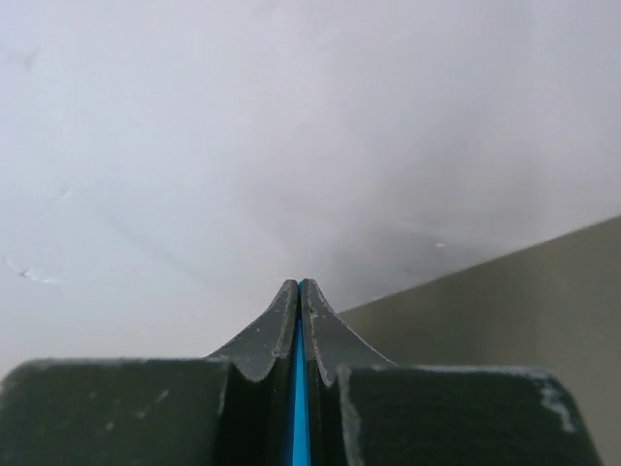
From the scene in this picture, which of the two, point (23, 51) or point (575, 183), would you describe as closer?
point (23, 51)

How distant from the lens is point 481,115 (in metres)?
0.140

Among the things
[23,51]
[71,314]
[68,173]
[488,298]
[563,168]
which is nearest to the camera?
[23,51]

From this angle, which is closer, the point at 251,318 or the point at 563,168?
the point at 563,168

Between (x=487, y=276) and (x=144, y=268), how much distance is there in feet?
0.659

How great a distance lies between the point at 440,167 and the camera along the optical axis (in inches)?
6.44

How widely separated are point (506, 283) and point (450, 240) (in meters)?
0.041

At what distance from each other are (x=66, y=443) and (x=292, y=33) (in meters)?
0.110

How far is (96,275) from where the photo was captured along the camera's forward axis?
0.220 meters

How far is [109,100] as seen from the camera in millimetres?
122

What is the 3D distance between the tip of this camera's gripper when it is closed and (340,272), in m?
0.094

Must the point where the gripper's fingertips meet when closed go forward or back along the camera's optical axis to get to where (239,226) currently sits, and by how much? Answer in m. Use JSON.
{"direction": "forward", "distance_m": 0.041}

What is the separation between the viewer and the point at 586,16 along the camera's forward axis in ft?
0.365

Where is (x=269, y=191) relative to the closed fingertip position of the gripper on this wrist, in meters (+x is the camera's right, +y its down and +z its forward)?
(-0.014, -0.040, 0.020)

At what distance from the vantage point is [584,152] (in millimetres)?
162

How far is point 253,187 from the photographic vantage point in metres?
0.165

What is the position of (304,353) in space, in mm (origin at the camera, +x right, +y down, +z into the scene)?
(-1, 25, 82)

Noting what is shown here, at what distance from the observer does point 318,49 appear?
114mm

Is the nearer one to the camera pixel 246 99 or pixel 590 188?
pixel 246 99

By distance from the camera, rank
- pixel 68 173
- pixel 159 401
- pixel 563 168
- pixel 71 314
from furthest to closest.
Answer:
1. pixel 71 314
2. pixel 563 168
3. pixel 68 173
4. pixel 159 401

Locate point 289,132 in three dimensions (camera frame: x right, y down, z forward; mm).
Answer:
(-8, -38, 140)

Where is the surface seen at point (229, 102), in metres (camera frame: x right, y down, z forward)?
(-0.027, -0.045, 0.127)

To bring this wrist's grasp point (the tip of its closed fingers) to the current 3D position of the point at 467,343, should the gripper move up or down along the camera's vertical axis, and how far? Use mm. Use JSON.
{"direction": "down", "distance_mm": 41}

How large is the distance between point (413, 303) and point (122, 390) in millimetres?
232

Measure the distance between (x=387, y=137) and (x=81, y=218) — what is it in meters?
0.141

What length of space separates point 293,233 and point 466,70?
110mm

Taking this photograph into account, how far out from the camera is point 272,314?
0.106 metres
